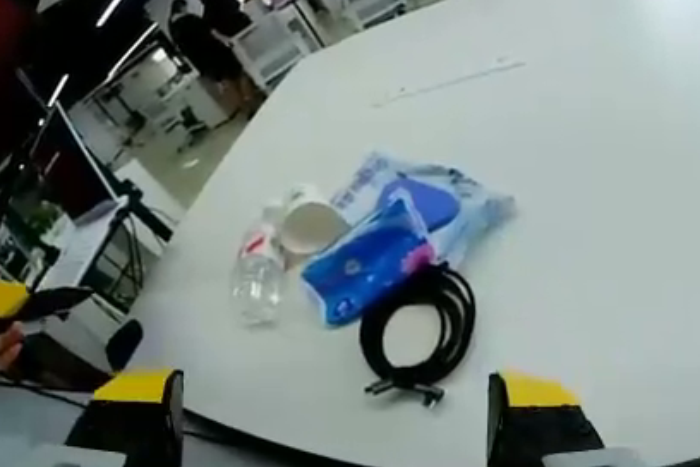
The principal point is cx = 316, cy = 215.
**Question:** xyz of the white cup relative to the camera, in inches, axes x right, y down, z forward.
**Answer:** (-0.9, 0.1, 17.1)

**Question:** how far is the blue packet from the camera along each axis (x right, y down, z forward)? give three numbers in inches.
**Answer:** (2.6, 0.6, 14.0)

